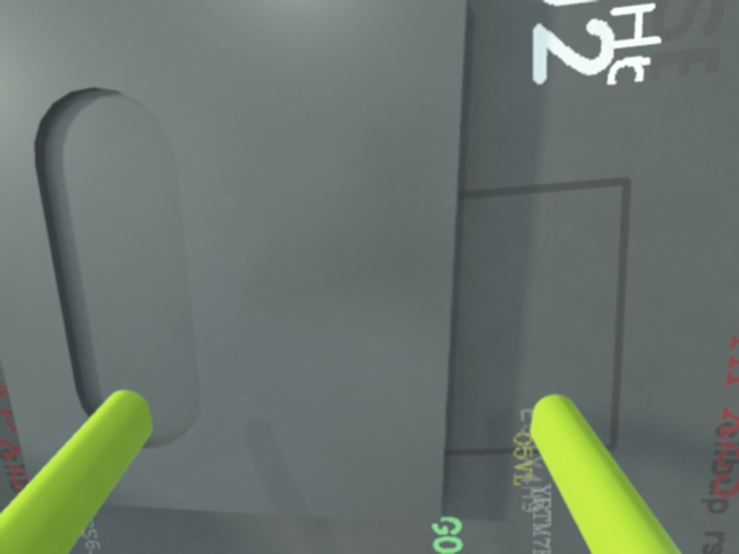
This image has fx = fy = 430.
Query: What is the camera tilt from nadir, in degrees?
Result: about 15 degrees
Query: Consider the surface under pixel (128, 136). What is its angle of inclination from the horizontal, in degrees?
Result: about 0 degrees
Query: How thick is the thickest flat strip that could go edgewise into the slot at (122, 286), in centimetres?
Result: about 5 cm
